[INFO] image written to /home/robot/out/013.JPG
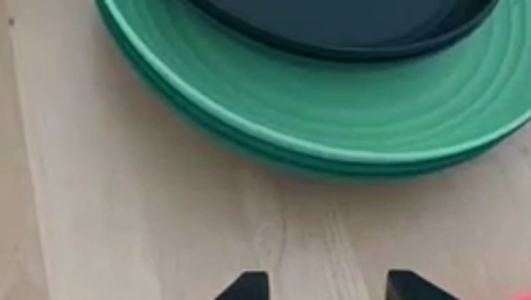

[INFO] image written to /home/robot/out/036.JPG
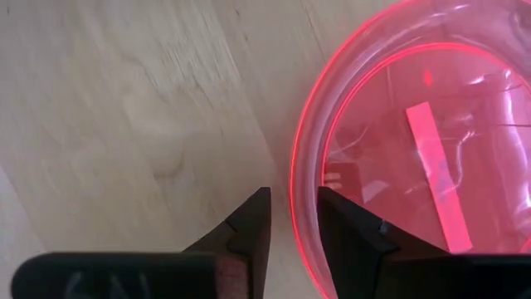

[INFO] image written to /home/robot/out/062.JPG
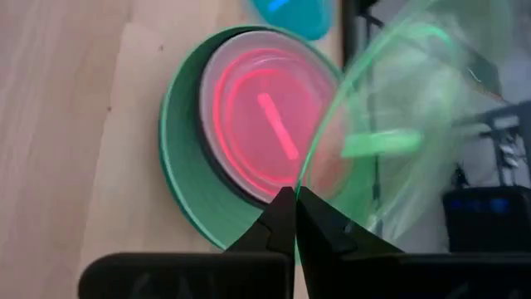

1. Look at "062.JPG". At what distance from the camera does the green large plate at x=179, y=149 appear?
around 22.1 cm
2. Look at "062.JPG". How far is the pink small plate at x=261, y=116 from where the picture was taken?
around 27.4 cm
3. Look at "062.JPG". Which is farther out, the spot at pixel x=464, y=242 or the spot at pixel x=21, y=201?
the spot at pixel x=464, y=242
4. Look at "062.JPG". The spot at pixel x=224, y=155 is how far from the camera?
around 22.5 cm
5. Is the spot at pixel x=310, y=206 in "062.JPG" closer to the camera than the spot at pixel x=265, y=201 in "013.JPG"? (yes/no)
yes
